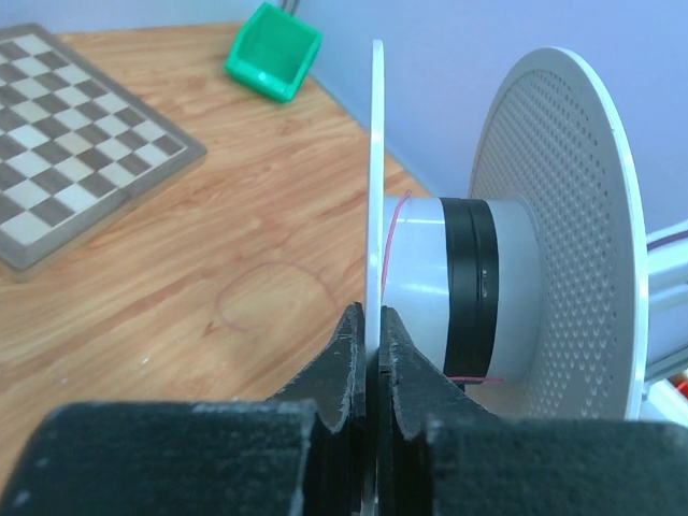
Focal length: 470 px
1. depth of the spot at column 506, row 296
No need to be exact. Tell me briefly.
Roughly 16 centimeters.
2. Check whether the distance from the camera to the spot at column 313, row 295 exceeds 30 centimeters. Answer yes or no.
yes
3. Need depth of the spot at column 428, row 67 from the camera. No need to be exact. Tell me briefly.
I'd say 86 centimeters.
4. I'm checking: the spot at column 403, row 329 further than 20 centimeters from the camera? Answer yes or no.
no
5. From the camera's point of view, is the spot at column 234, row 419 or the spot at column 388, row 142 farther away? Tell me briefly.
The spot at column 388, row 142 lies farther out.
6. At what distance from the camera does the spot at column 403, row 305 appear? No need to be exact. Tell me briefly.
16 centimeters from the camera.
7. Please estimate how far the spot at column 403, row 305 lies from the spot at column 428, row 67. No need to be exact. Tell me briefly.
They're about 81 centimeters apart.
